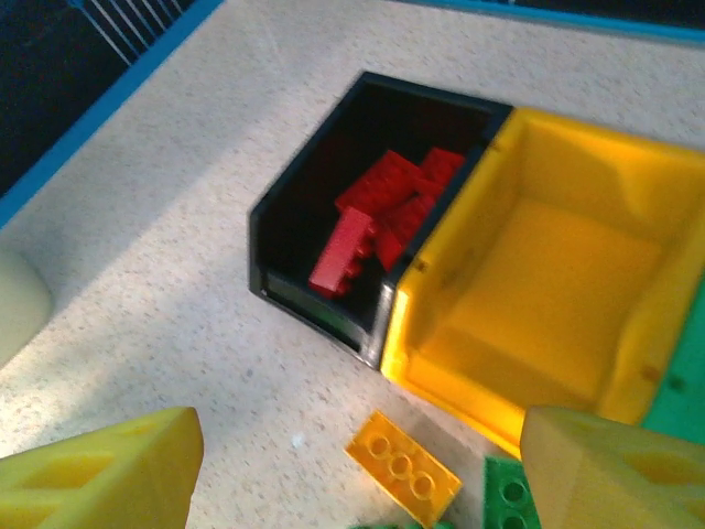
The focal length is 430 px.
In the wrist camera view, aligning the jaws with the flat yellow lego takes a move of 3 cm right and 14 cm down.
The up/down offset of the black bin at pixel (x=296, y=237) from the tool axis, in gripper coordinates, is 5 cm down.
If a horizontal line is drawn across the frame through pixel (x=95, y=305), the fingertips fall below it.
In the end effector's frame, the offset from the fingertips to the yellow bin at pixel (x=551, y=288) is 13 cm right, 7 cm down and 18 cm forward.
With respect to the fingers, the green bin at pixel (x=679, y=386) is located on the right.
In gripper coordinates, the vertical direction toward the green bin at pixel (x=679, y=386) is down.
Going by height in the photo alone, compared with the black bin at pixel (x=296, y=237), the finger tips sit lower.
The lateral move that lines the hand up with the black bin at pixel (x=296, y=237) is 5 cm left.
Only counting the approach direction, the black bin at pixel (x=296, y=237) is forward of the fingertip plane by 23 cm.
